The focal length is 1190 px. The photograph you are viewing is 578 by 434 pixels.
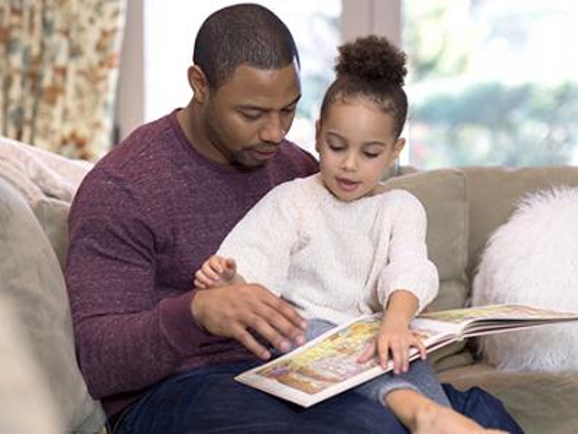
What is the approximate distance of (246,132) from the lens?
181 cm

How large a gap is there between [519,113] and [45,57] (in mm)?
1780

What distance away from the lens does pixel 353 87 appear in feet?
6.14

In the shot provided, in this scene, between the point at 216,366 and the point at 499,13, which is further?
the point at 499,13

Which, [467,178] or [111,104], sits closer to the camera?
[467,178]

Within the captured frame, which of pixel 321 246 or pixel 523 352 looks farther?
pixel 523 352

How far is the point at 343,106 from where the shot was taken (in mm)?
1854

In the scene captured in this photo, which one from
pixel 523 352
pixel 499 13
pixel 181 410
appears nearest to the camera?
pixel 181 410

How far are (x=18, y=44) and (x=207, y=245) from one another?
9.37 feet

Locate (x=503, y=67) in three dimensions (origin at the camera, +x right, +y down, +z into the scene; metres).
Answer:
(0.79, -0.55, 4.40)

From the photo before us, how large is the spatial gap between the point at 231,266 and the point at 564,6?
3.04m

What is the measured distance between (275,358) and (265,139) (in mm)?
346

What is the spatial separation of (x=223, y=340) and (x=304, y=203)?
0.85 feet

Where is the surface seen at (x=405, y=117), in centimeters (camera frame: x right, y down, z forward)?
(19, -16, 192)

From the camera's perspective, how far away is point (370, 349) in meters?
1.68

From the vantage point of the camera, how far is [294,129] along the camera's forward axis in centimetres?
459

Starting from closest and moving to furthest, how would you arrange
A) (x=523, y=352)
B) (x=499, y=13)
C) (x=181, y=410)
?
1. (x=181, y=410)
2. (x=523, y=352)
3. (x=499, y=13)

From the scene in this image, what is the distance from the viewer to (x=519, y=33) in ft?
14.3

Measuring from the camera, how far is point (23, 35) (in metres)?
4.47

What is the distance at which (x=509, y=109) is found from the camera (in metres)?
4.41

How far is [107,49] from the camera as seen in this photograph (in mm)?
4473

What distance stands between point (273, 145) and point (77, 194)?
0.31m

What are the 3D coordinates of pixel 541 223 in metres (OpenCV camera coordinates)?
(0.50, 0.01, 2.36)
